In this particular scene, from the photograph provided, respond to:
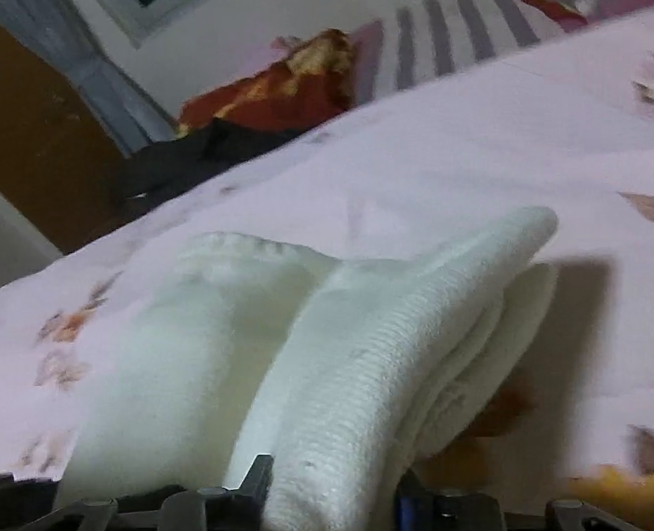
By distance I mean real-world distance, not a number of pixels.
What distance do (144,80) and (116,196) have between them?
866 millimetres

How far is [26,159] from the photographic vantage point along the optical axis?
2.080 meters

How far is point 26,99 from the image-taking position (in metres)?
1.865

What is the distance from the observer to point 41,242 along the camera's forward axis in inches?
94.38

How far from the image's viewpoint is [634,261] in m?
0.215

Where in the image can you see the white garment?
(373, 363)

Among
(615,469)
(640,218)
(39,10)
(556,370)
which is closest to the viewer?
(615,469)

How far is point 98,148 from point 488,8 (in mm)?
1588

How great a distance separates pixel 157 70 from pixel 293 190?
1.691 metres

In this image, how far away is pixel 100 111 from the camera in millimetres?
1778

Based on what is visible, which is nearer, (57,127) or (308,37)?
(308,37)

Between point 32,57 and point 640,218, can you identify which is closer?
point 640,218

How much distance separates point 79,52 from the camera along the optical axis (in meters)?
1.680

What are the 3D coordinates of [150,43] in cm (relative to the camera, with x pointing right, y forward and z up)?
(-65.8, 176.8, 86.2)

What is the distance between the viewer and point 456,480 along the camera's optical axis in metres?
0.189

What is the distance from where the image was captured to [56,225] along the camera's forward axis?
2.327 meters

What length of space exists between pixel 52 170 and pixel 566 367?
7.834 ft

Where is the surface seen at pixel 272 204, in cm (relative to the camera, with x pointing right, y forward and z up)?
(-4.5, 42.9, 5.1)
